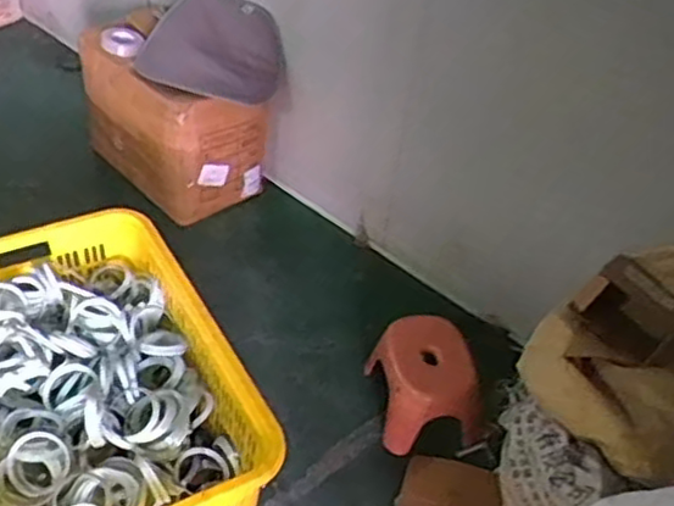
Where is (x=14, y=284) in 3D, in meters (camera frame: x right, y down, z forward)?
(-0.669, 0.065, 1.541)

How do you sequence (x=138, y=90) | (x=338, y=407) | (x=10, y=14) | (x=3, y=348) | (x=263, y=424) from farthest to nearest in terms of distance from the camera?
(x=10, y=14) > (x=138, y=90) > (x=338, y=407) > (x=3, y=348) > (x=263, y=424)

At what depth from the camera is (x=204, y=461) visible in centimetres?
149.4

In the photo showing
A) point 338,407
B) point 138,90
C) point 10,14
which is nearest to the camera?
point 338,407

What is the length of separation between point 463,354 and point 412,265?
319 mm

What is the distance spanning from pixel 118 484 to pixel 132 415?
0.435 feet

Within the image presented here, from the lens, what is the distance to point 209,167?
77.14 inches

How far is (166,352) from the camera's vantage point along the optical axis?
152.4cm

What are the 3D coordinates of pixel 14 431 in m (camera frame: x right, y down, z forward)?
(-0.617, 0.339, 1.407)

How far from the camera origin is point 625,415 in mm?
1381

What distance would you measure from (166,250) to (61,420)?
1.309ft

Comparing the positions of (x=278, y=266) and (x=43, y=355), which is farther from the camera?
(x=278, y=266)

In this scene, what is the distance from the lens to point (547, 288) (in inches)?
71.11

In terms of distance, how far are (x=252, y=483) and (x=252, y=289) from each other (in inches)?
28.37

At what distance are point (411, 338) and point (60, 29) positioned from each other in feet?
5.526

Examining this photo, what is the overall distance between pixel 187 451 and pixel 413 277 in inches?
30.11

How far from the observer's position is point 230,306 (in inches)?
71.73

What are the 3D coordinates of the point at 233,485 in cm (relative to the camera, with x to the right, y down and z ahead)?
(-17.0, 38.2, 122.4)

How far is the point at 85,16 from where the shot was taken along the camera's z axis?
240.6 centimetres

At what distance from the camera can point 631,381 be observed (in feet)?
4.688

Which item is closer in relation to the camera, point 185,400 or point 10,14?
point 185,400

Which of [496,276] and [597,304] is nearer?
[597,304]

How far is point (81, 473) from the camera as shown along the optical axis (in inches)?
53.81
